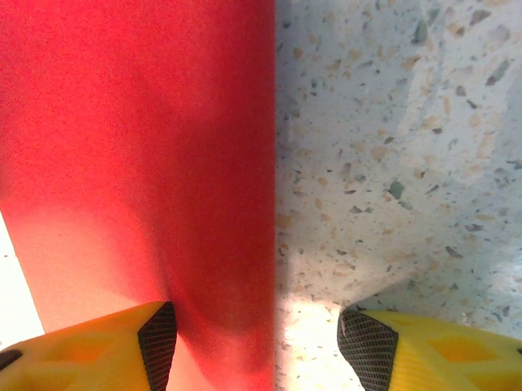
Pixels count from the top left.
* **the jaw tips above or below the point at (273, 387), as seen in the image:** Above
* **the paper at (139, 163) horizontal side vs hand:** Left
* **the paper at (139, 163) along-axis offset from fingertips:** 5 millimetres
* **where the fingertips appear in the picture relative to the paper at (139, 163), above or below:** Below
